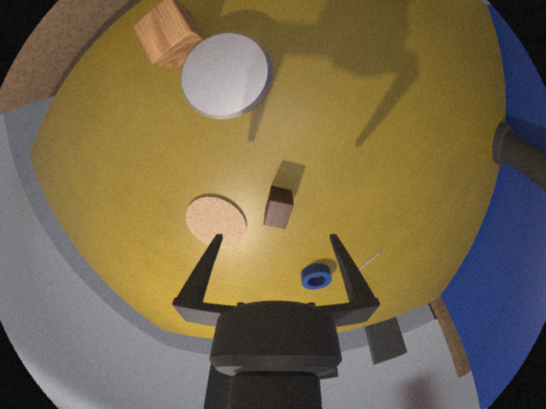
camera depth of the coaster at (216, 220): 241 mm
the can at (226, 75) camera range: 124 mm
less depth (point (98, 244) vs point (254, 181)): Point (254, 181)
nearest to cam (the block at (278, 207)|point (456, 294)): The block at (278, 207)
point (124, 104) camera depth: 157 mm
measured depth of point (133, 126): 174 mm
